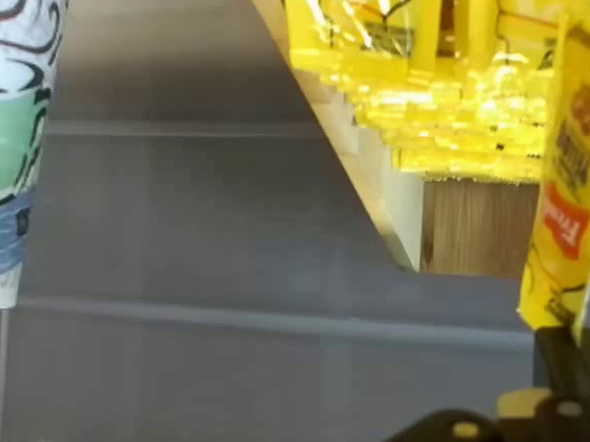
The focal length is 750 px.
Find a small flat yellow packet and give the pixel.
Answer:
(578, 179)

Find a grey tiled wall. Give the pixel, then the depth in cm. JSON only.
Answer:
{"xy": [189, 395], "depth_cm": 42.1}

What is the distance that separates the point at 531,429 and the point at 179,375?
0.33 meters

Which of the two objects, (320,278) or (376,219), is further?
(320,278)

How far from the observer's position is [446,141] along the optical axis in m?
0.24

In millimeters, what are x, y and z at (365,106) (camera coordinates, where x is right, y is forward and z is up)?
(21, 221, 34)

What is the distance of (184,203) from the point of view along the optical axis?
43.2 cm

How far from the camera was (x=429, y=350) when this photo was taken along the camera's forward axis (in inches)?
14.39

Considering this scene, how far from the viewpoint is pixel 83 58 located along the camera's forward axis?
0.47 m

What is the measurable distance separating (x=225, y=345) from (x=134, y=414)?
0.07 m

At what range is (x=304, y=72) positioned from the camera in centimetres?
20.9

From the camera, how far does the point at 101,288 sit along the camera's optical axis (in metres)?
0.45

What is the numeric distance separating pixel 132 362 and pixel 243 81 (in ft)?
0.55

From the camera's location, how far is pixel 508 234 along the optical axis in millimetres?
285

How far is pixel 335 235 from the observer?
392 mm

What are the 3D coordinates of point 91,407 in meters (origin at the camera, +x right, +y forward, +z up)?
(-0.114, 0.448, -0.107)

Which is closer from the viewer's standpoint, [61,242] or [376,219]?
[376,219]

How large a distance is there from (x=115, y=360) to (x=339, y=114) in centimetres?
27.0

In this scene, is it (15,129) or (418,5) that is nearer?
(418,5)
